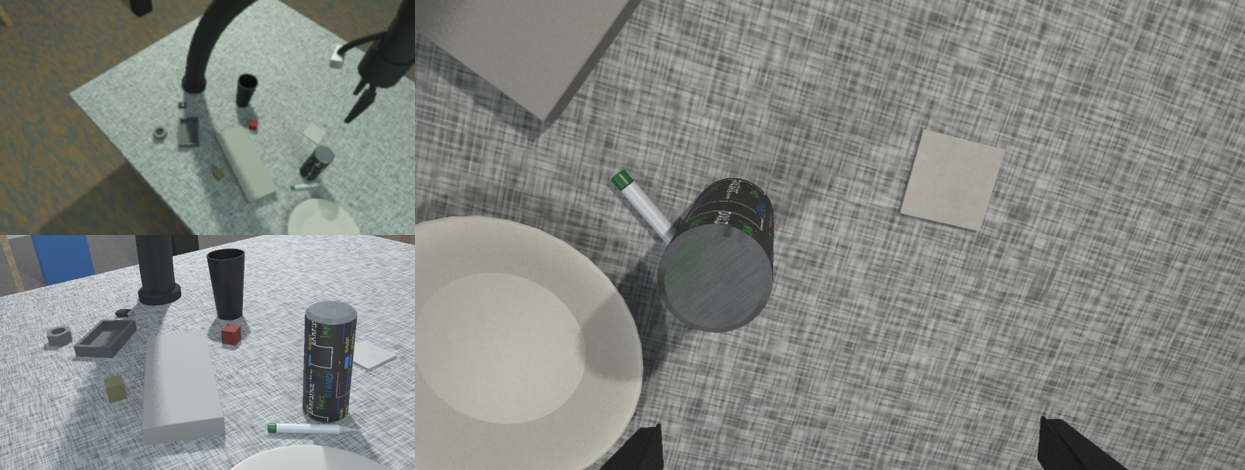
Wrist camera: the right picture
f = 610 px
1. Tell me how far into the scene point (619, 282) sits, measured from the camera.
41.4 cm
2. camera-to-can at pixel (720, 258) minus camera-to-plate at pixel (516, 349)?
-13.9 cm
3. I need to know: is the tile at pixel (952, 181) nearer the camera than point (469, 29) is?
No
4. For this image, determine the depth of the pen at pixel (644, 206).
39.1 cm
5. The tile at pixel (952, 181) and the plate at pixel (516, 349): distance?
31.6 cm
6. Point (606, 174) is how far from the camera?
39.5 cm
